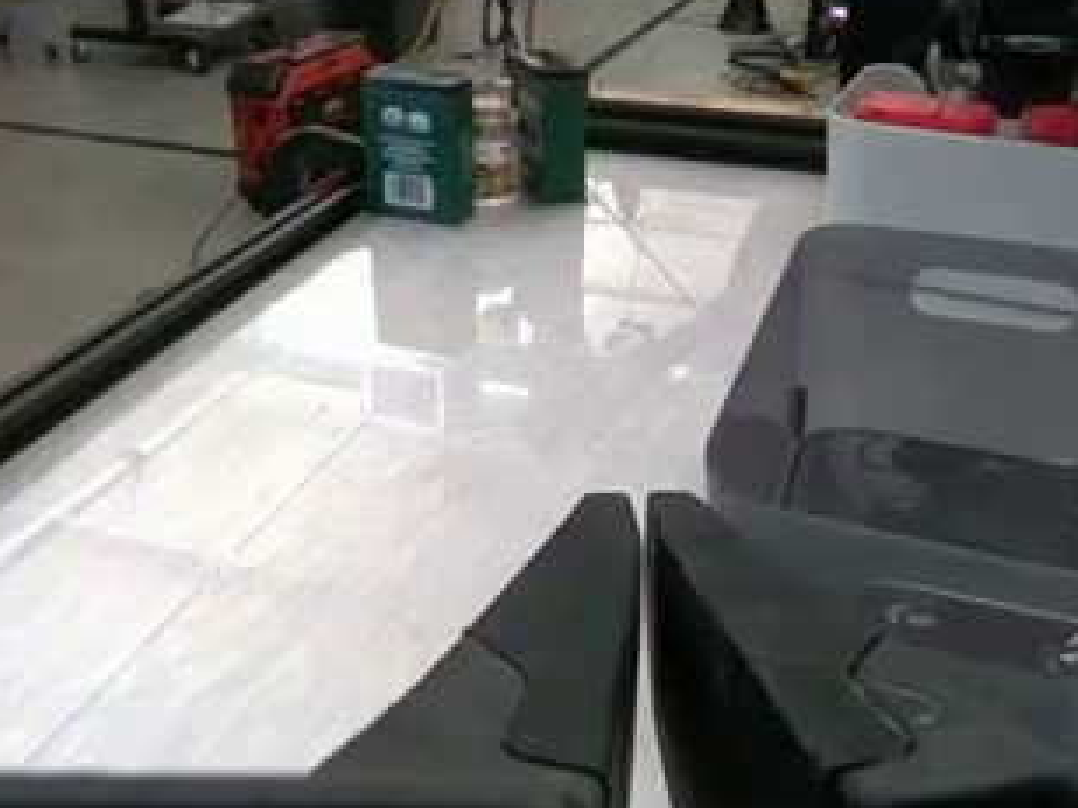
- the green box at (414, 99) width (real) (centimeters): 6
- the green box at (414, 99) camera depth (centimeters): 62
